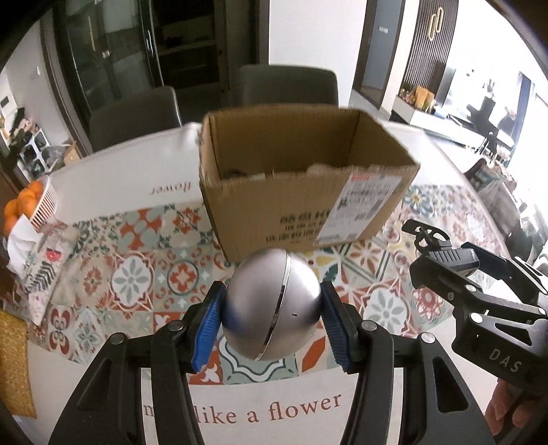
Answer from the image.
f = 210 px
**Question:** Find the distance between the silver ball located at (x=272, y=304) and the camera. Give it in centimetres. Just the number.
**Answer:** 9.6

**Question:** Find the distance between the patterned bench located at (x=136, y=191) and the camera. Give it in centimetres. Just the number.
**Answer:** 37.6

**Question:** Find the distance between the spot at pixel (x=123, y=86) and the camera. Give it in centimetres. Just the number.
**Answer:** 95.9

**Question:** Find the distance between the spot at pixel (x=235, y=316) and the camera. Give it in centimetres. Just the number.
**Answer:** 9.7

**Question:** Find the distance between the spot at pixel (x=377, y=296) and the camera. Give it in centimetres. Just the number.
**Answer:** 27.0

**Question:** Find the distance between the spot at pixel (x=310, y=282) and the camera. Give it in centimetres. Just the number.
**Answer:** 10.6

